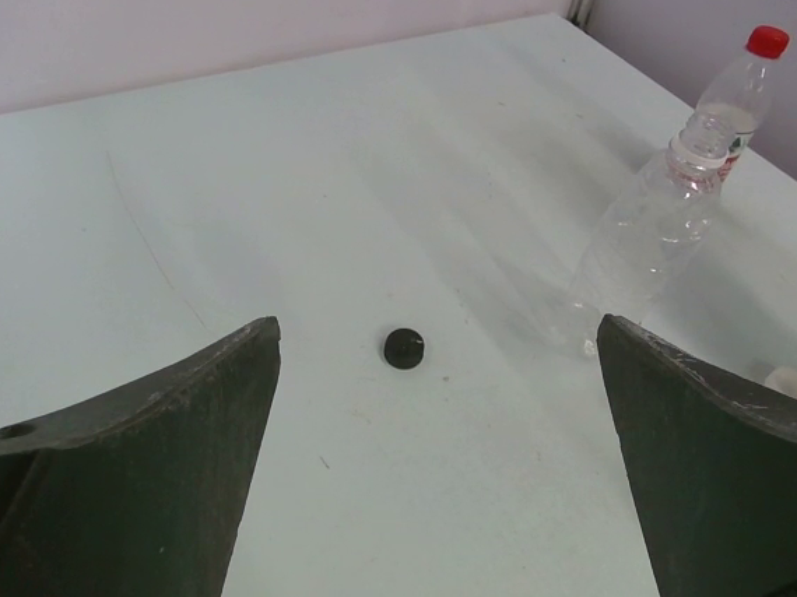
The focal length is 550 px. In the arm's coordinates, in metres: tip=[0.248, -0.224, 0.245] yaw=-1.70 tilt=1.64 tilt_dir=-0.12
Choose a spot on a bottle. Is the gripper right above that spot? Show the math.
Bottle: pixel (643, 242)
Spot straight below the gripper: (384, 569)
Offset right in the picture ≈ 0.140 m
Offset up in the picture ≈ 0.151 m
Picture right, in the arm's axes = (cos(yaw), sin(yaw)) = (cos(-1.70), sin(-1.70)) = (-0.129, -0.992)
Picture up, in the arm's axes = (-sin(yaw), cos(yaw)) = (0.992, -0.129)
Move = offset right × picture right + offset up × picture up = 0.140 × (-0.129, -0.992) + 0.151 × (0.992, -0.129) = (0.132, -0.158) m
Goal = tip + move = (0.248, -0.224) + (0.132, -0.158) = (0.380, -0.382) m
Distance to move = √(0.132² + (-0.158)²) = 0.206 m
Lined up (within 0.02 m)? 0.206 ≥ 0.02, so no
